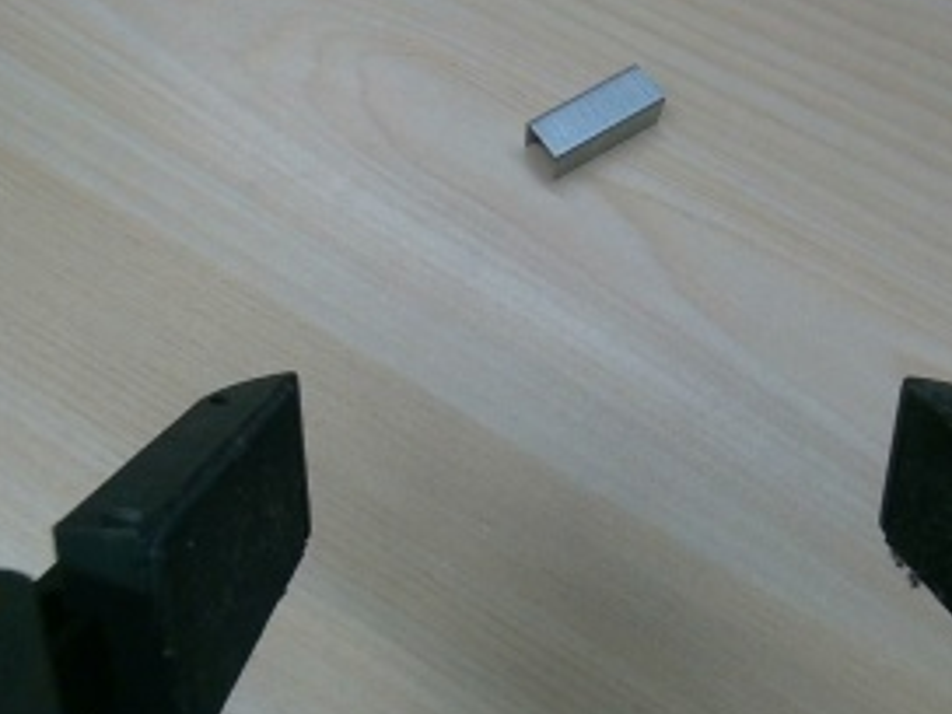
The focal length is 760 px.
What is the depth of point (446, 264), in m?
0.183
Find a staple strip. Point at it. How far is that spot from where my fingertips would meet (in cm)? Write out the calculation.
Where the fingertips would meet: pixel (590, 429), depth ≈ 11.2 cm
Staple strip: pixel (593, 120), depth ≈ 18.5 cm
Forward = object depth − fingertip depth = 18.5 − 11.2 = 7.3 cm
Right of the fingertips ≈ 0.7 cm
Down from the fingertips ≈ -7.0 cm
Distance = √(forward² + right² + down²) = √(7.3² + 0.7² + (-7.0)²) = 10.1 cm
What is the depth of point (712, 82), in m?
0.203
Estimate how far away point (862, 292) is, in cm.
18.4
